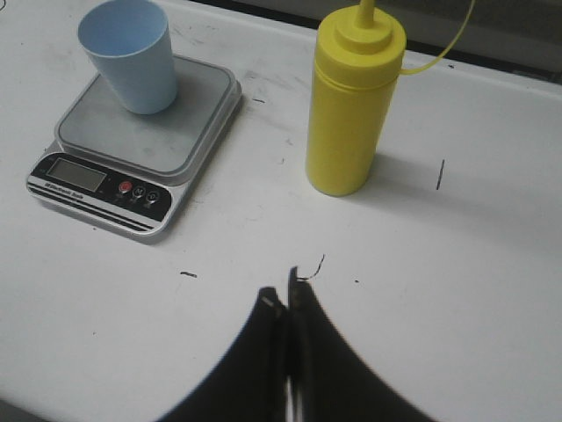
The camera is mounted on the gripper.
Input: The spot at x=391, y=288 or the bottle at x=351, y=109, which one's closer?
Output: bottle at x=351, y=109
Input: please estimate depth for the spot at x=545, y=205
Report lengths in mm.
Output: 419
Input: Can you tell if the spot at x=413, y=240 is more than 700 mm away from the camera? Write 1 for yes and 0 for no.
Output: 0
Input: checking depth order, the spot at x=356, y=34 or the spot at x=195, y=249 nearer the camera?
Output: spot at x=356, y=34
